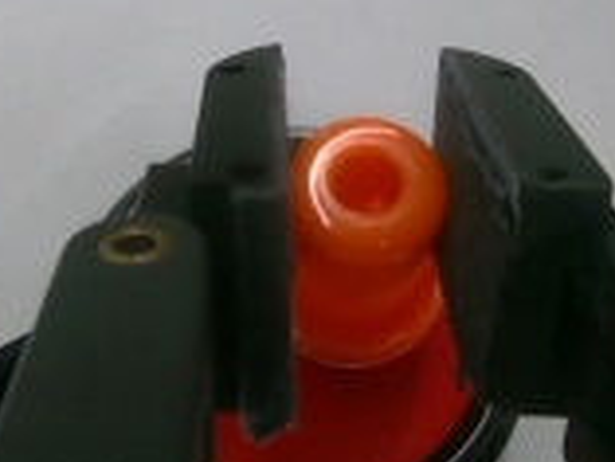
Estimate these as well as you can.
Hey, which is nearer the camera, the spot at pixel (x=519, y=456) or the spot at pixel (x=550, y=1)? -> The spot at pixel (x=519, y=456)
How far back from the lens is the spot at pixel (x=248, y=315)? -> About 8.2 cm
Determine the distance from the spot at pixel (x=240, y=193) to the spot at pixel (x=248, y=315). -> About 1.2 cm
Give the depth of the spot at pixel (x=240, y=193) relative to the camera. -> About 7.9 cm
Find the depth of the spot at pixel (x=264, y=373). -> About 8.4 cm
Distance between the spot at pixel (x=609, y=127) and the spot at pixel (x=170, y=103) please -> About 8.5 cm
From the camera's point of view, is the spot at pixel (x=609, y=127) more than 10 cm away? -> Yes
